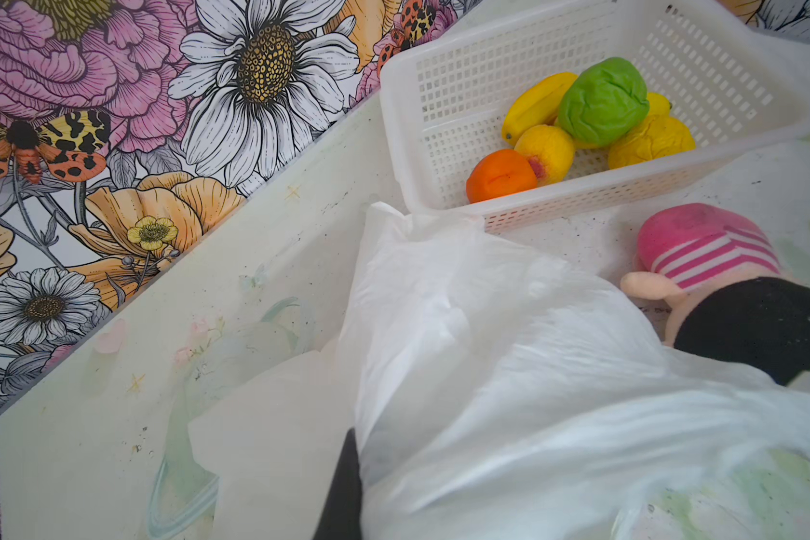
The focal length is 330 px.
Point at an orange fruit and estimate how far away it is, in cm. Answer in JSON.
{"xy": [504, 173], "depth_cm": 35.4}
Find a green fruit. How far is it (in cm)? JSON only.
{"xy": [604, 105], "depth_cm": 32.1}
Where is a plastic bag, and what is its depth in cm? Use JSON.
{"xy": [530, 412], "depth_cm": 7.1}
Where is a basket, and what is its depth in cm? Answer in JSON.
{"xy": [452, 85], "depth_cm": 45.4}
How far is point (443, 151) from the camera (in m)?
0.47
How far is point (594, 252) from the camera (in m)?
0.36
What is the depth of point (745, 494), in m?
0.25
